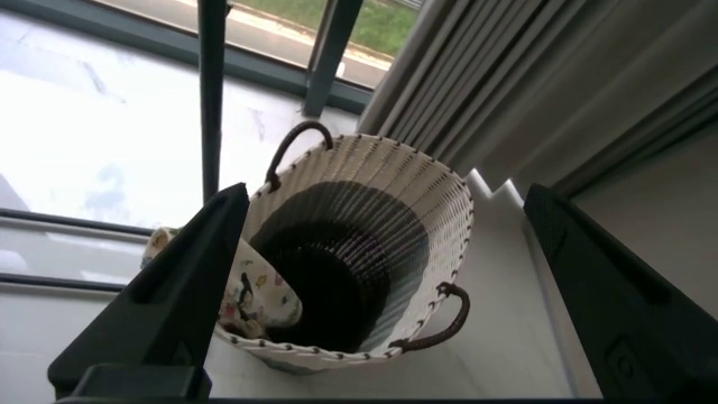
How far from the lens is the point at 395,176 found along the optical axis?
0.754 metres

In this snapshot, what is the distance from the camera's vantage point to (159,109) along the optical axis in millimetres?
1041

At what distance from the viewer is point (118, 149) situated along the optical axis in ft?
3.091

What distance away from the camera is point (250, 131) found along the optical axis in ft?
3.642

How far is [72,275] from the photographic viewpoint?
77.1cm

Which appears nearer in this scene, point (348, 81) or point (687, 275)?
point (687, 275)

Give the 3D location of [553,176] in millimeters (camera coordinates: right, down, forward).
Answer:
(669, -87, 1253)

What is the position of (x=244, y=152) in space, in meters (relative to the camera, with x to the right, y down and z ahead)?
(-0.342, -0.147, 1.070)

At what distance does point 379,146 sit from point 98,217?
692 millimetres

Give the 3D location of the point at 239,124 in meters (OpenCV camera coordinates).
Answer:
(-0.368, -0.239, 1.109)

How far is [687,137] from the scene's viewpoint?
3.201 feet

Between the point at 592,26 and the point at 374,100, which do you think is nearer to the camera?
the point at 592,26

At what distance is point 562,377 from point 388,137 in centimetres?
88.5

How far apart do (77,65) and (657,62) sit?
1.586m

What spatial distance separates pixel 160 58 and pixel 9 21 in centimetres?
39.3

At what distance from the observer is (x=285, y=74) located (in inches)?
47.18

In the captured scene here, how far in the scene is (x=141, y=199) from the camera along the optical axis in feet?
2.963

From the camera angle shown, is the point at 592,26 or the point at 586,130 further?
the point at 586,130

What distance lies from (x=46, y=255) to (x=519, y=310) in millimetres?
1257

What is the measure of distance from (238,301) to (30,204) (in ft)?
2.226

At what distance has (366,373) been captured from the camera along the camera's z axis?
2.917ft
